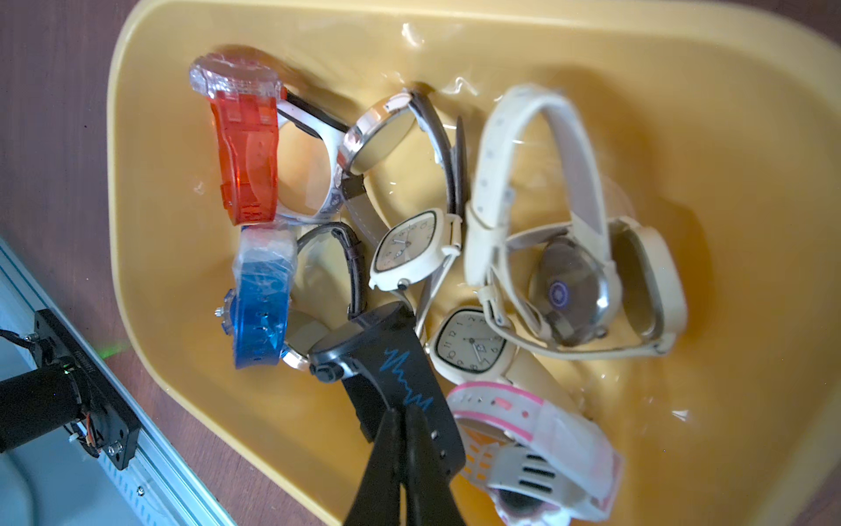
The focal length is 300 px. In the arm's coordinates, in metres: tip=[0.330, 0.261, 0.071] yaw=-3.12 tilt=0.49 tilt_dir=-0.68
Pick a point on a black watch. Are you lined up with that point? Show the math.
Black watch: pixel (378, 346)
Going straight down, the gripper lands at: (440, 373)
Error right in the image ≈ -0.017 m
Error up in the image ≈ 0.019 m
Image right, in the arm's axes = (cos(yaw), sin(yaw)) = (cos(-3.12), sin(-3.12)) = (-1.000, -0.022)
Image up, in the arm's axes = (-sin(yaw), cos(yaw)) = (0.022, -1.000)
Move = error right × image right + error up × image up = -0.017 × (-1.000, -0.022) + 0.019 × (0.022, -1.000) = (0.017, -0.019) m
Target = tip + move = (0.330, 0.261) + (0.017, -0.019) = (0.347, 0.242) m
Length of the move = √(0.017² + (-0.019)²) = 0.025 m
Lined up (within 0.02 m)? 0.025 ≥ 0.02, so no
